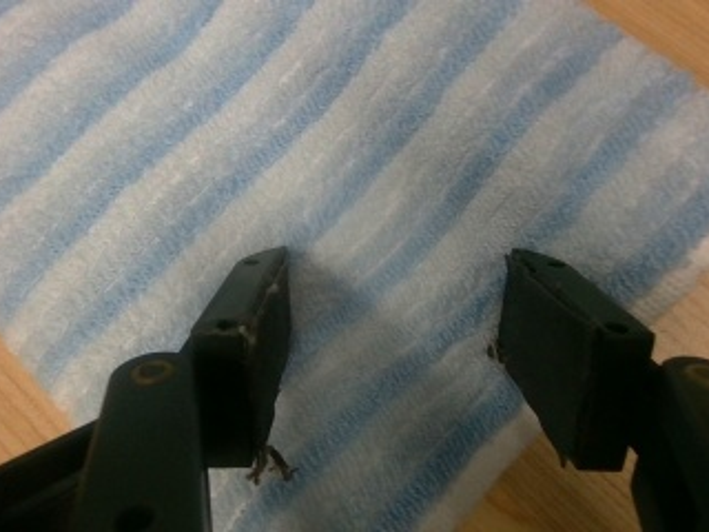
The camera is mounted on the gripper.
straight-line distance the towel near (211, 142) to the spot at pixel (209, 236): 2.2 centimeters.
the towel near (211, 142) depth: 11.0 centimeters.
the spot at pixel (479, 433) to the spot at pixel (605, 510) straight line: 4.1 centimeters.
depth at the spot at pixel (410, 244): 10.0 centimeters.
